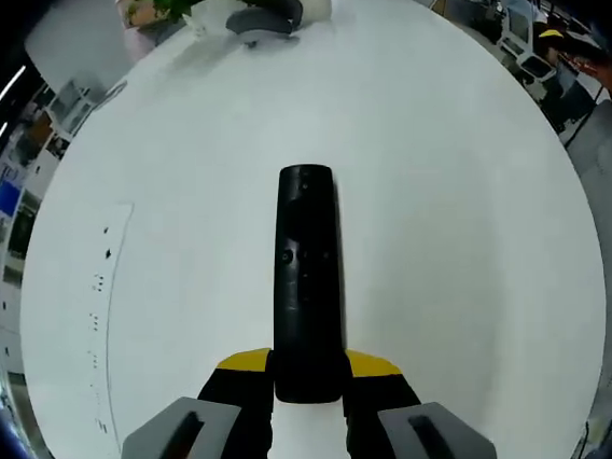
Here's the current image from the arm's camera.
the spot at 395,93 range from camera	8.0 inches
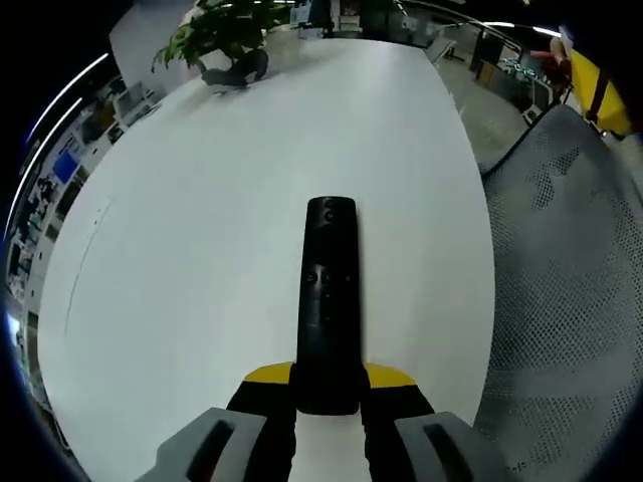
the spot at 240,308 range from camera	5.7 inches
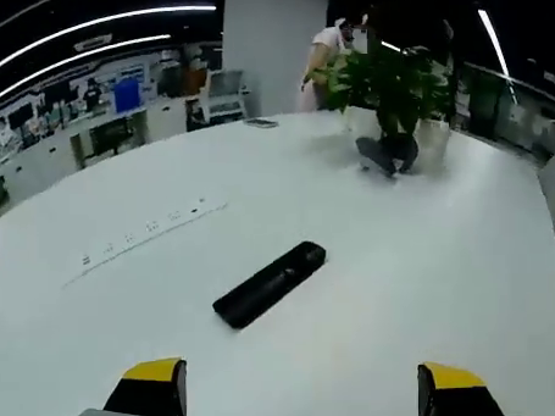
the spot at 167,375 range from camera	3.1 inches
